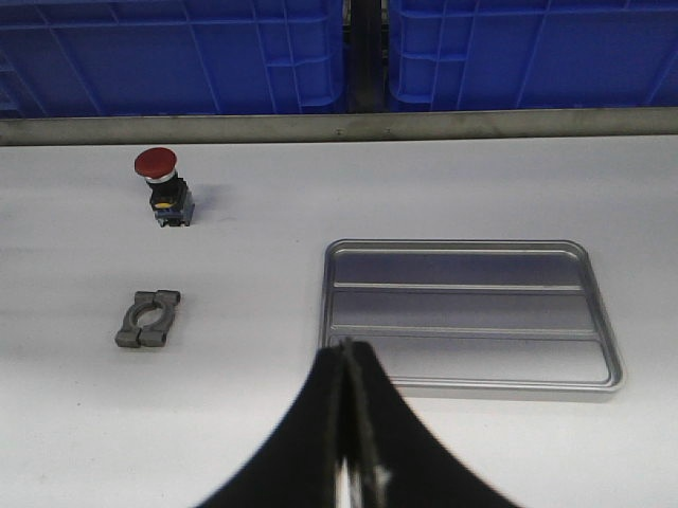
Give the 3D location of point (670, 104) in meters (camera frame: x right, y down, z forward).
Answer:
(0.354, -0.146, 0.558)

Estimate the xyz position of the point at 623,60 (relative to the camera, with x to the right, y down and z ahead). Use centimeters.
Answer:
(28.2, -17.7, 51.5)

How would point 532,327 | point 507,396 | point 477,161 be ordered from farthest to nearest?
1. point 477,161
2. point 532,327
3. point 507,396

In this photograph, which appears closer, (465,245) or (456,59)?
(465,245)

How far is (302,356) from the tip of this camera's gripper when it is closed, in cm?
31.9

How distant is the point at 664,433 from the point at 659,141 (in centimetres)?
33.7

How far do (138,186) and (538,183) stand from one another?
16.77 inches

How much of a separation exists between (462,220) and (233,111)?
283 mm

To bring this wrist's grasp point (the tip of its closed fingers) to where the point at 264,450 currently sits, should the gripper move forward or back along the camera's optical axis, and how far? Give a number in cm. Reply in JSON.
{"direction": "back", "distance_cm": 4.1}

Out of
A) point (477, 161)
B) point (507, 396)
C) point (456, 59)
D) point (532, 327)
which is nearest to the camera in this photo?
point (507, 396)

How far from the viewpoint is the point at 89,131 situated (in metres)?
0.61

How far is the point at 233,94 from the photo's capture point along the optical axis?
573 mm

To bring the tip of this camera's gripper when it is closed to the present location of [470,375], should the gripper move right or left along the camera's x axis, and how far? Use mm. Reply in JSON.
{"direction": "right", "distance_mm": 102}

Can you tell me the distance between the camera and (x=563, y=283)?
0.46 meters

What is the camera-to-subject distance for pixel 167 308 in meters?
0.45

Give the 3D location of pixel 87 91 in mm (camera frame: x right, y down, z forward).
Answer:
(-270, -164, 572)

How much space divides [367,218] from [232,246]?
13.6cm

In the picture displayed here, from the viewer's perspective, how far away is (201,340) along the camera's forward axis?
443 mm

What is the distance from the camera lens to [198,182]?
0.57 metres

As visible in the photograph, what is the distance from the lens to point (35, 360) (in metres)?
0.44

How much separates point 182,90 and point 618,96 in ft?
1.52

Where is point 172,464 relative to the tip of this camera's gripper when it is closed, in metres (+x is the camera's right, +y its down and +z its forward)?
(-0.120, 0.127, 0.261)

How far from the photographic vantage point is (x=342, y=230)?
515 millimetres

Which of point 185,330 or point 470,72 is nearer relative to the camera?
point 185,330

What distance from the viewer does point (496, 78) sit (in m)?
0.54

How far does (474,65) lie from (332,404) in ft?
1.66

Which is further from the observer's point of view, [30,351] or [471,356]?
[30,351]
